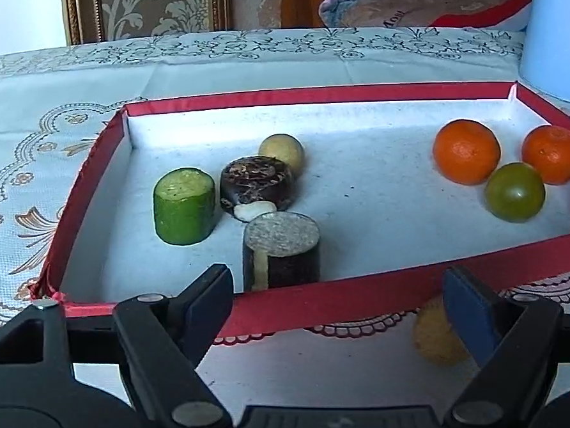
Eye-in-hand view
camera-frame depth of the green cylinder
0.226m
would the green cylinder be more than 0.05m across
no
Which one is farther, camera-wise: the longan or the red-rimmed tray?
the longan
